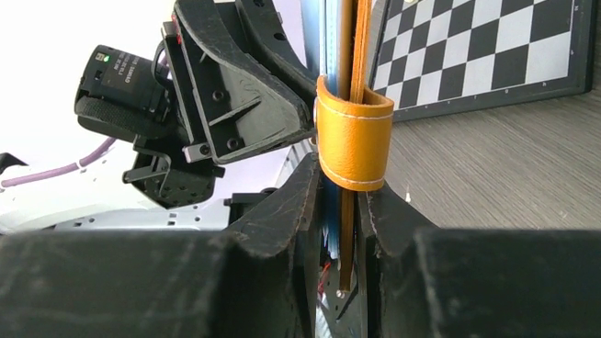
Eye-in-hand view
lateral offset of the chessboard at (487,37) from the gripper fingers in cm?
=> right by 13.2
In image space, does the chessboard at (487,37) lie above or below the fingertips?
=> above
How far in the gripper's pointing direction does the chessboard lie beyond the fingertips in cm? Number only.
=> 21.0
